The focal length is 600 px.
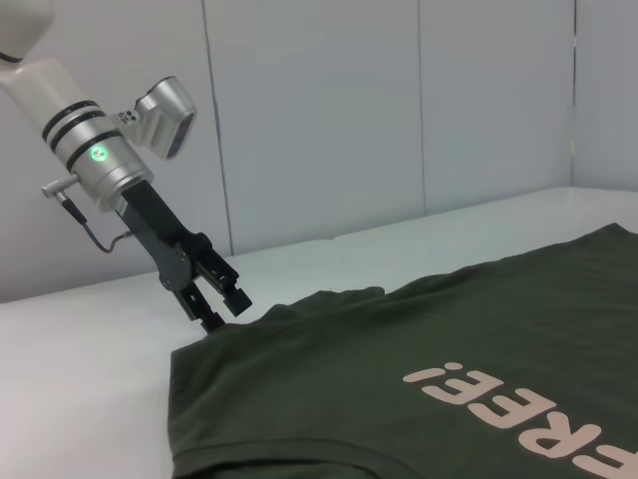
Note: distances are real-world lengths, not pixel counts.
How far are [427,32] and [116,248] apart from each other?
0.623 meters

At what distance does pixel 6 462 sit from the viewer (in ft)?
1.273

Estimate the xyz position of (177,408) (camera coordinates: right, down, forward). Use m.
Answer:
(-0.104, 0.118, 0.429)

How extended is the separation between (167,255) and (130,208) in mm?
50

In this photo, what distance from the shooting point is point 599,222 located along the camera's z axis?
930mm

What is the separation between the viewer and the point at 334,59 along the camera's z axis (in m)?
0.962

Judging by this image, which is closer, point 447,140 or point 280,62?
point 280,62

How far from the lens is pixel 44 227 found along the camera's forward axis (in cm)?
79.3

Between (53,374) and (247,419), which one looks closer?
(247,419)

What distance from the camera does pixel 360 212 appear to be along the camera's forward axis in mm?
1039

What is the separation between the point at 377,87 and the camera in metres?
1.010

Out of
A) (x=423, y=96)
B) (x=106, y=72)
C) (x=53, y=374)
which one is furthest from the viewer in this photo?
(x=423, y=96)

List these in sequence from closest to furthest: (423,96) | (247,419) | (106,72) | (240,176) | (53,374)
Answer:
1. (247,419)
2. (53,374)
3. (106,72)
4. (240,176)
5. (423,96)

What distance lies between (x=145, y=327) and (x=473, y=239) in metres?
0.490

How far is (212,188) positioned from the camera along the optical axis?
900 mm

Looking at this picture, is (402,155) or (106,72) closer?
(106,72)

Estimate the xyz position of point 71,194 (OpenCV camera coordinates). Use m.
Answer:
(-0.335, -0.062, 0.804)

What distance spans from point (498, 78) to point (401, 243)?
0.447 meters

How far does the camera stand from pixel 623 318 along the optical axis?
0.537 metres

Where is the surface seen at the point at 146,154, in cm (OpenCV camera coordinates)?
(-24.9, -12.1, 84.5)

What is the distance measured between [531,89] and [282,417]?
982 mm

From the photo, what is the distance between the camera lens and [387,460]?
1.146ft

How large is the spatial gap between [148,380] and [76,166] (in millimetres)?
187
